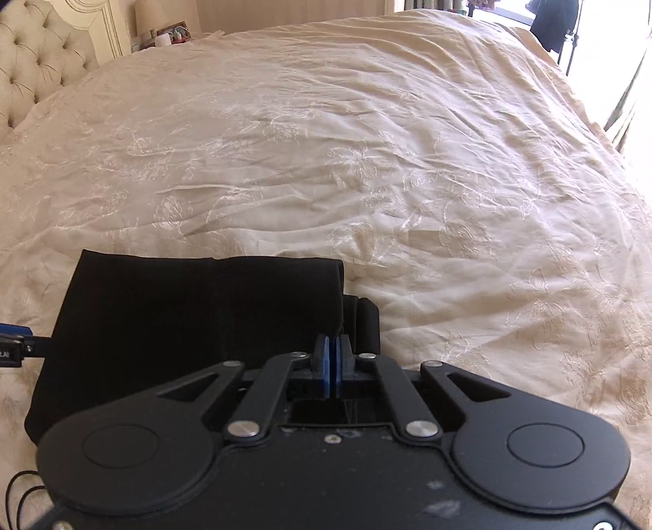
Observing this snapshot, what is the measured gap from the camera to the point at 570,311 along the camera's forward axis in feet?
0.73

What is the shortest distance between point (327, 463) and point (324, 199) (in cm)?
29.1

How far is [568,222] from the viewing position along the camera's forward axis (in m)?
0.29

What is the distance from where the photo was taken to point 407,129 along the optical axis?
405 mm

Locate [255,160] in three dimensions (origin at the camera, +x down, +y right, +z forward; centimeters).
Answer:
(-13.9, -10.1, 36.1)

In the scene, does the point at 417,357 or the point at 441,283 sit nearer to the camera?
the point at 417,357

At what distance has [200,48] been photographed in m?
0.84

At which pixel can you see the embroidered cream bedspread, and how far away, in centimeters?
[366, 162], 35.1 centimeters

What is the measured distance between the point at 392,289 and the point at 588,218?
31.4 cm

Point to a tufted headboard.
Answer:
(36, 61)

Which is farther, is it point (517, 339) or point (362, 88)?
point (362, 88)

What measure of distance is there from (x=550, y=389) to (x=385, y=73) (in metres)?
0.66

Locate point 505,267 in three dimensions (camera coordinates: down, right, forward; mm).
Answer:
(-2, 162, 255)

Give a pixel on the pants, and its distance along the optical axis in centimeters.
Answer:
(195,318), 19.8 centimeters

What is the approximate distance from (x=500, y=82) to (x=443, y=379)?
2.657ft

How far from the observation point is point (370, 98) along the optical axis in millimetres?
474

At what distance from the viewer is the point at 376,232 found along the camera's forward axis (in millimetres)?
282

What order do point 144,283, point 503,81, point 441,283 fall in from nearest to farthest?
1. point 144,283
2. point 441,283
3. point 503,81

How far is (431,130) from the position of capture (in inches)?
16.00

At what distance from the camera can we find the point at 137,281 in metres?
0.21

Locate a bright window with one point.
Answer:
[611, 61]
